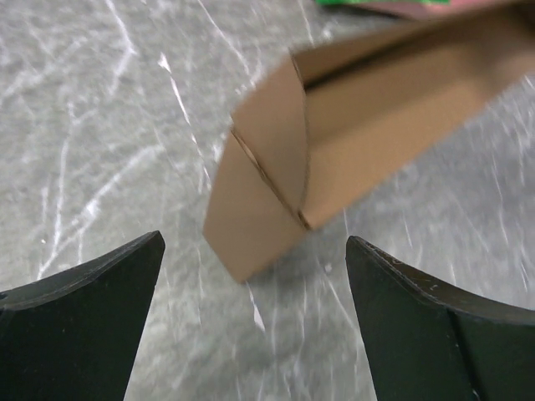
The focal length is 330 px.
Query: Should the jaws be shifted right to match up with the paper box at x=349, y=109? Yes or no?
Result: Yes.
Query: Going 4 cm along the direction the fingers point: short of the paper box at x=349, y=109 still? Yes or no?
Result: Yes.
